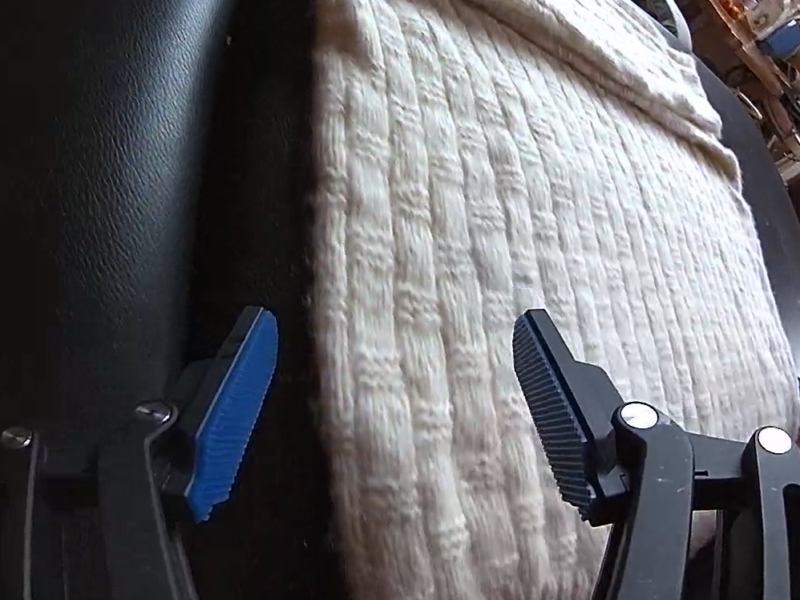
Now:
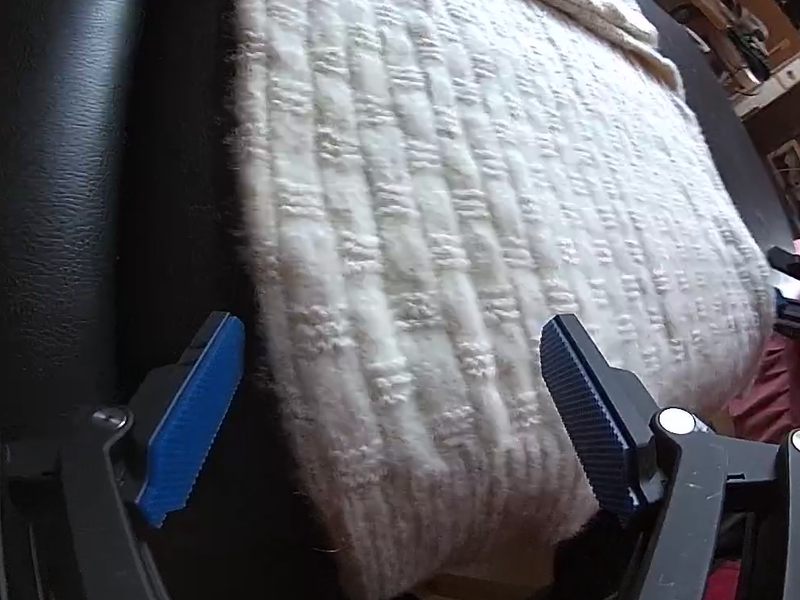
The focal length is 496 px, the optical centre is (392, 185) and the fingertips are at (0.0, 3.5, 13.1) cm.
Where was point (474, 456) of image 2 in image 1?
[514, 594]
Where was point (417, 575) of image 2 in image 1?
out of view
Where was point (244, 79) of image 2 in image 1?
[324, 227]
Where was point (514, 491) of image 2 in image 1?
out of view
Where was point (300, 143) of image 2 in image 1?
[378, 305]
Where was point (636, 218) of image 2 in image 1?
[689, 342]
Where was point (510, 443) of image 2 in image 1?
[547, 580]
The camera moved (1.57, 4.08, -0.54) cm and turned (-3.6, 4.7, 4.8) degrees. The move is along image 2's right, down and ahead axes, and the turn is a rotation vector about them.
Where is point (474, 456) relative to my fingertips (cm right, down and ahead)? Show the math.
In image 1: (514, 594)
Lens distortion: too large to triangulate
Estimated depth ≈ 13.4 cm
Right of the camera ≈ 2.5 cm
Down from the camera ≈ 8.3 cm
From the fingertips = (right, down, depth) - fingertips = (2.5, 8.3, 13.4) - (0.0, 3.5, 13.1) = (2.5, 4.8, 0.3) cm
Between the fingers? no
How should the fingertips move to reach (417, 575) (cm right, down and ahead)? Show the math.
In image 1: out of view, so can't triangulate
Estimated depth ≈ 12.1 cm
Right of the camera ≈ 0.8 cm
Down from the camera ≈ 12.4 cm
From the fingertips = (right, down, depth) - fingertips = (0.8, 12.4, 12.1) - (0.0, 3.5, 13.1) = (0.8, 8.9, -1.0) cm
Between the fingers? no
